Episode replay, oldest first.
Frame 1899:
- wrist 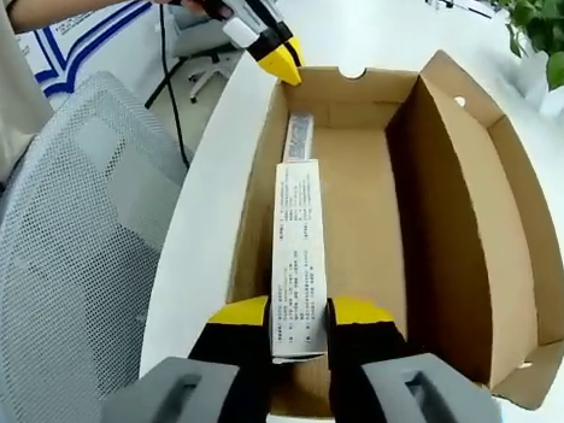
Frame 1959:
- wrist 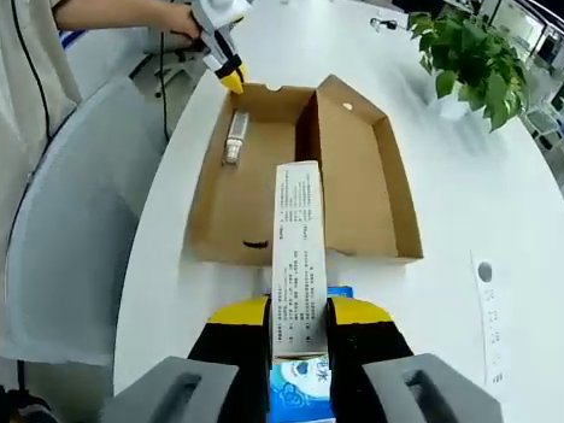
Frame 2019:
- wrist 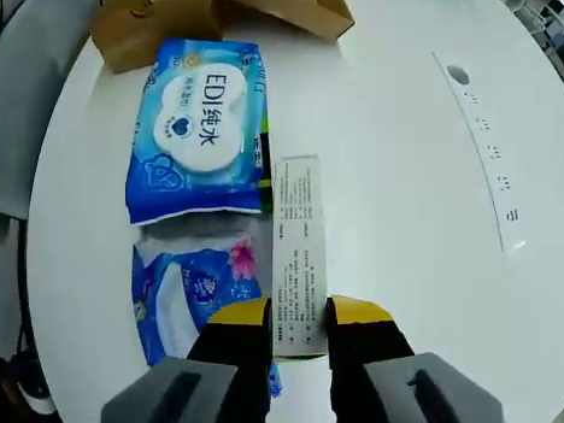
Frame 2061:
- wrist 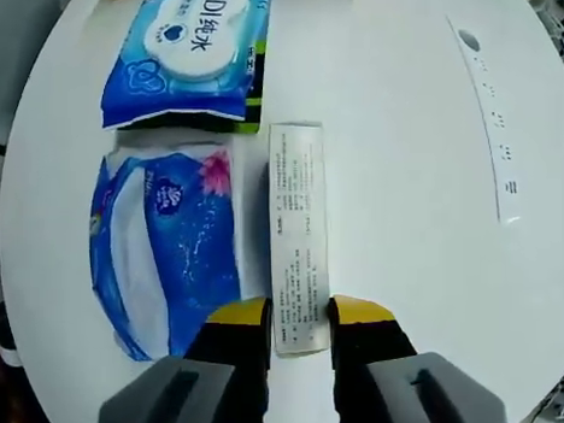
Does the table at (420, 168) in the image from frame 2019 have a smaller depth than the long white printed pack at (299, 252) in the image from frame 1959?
No.
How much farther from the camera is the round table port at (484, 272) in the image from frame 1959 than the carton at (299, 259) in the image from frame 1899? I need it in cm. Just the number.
23.4
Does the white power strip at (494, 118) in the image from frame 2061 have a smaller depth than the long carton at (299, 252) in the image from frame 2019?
No.
